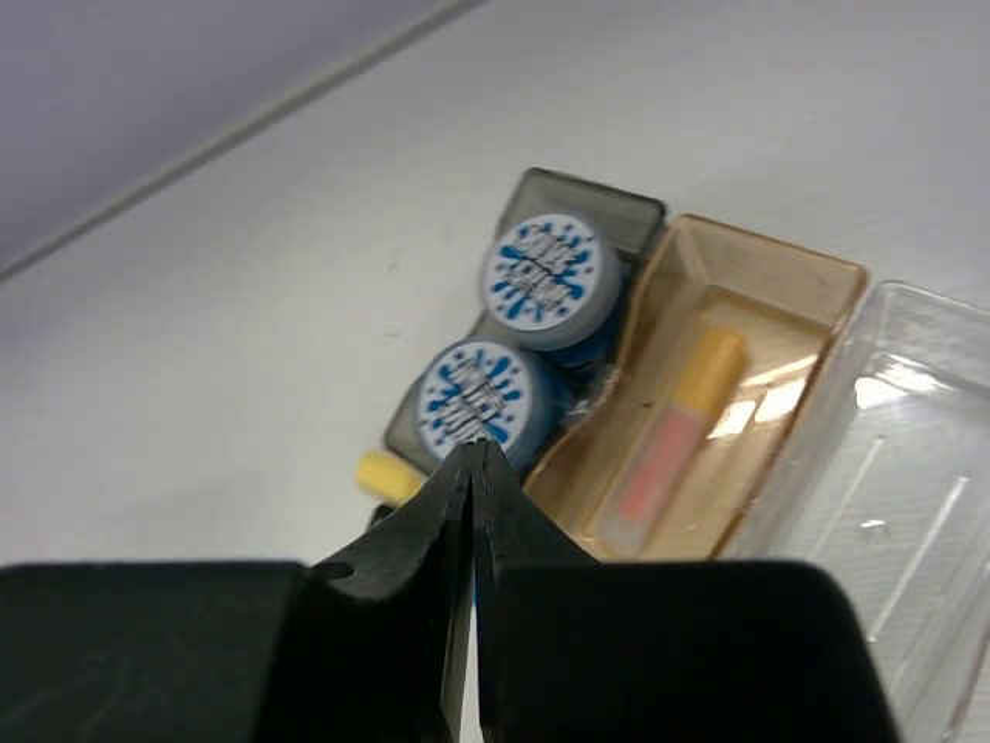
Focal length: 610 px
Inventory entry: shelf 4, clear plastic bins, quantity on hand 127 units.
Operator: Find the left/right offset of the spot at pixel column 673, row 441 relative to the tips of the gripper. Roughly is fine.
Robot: right 3 inches
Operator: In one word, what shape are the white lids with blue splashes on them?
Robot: Round
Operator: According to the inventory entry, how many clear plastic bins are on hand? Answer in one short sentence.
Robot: There are 127 units on hand.
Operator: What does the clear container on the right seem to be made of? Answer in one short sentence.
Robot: It seems to be made of clear plastic.
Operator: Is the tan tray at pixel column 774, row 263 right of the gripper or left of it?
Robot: right
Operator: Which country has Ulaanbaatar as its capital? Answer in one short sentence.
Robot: Ulaanbaatar is the capital of Mongolia.
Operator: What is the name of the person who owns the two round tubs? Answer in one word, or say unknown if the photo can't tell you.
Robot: Unknown
